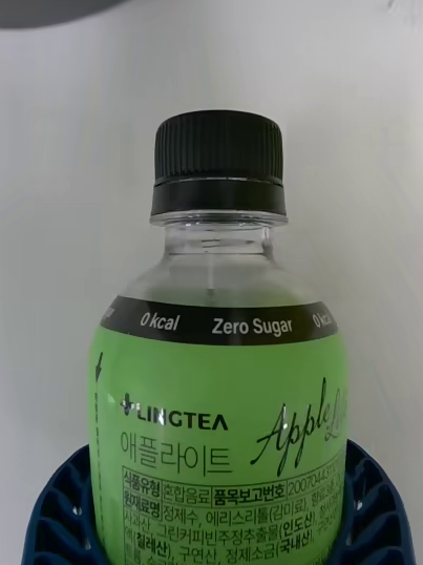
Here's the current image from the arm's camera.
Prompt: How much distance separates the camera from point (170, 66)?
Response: around 13.9 centimeters

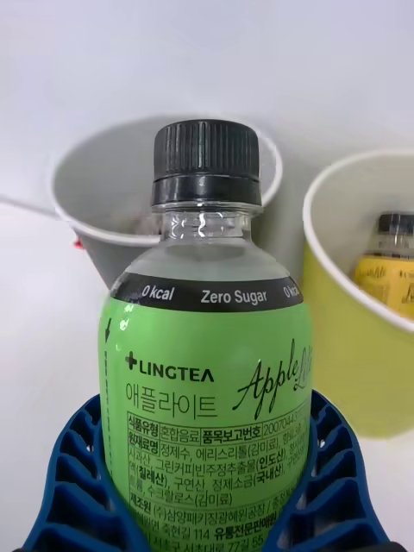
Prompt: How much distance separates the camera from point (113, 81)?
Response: around 36.5 centimeters

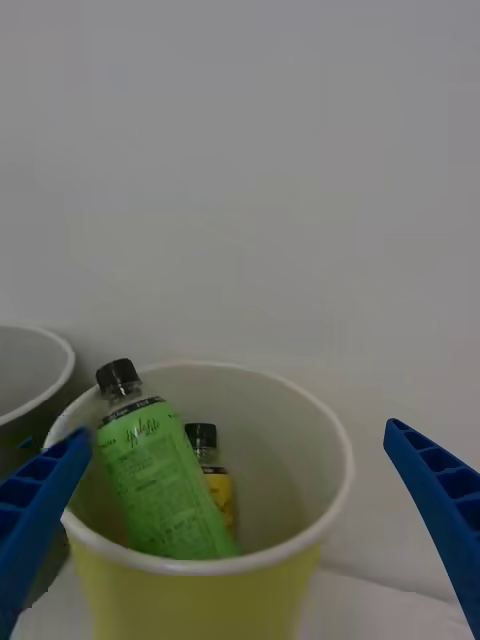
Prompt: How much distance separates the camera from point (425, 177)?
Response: around 28.2 centimeters

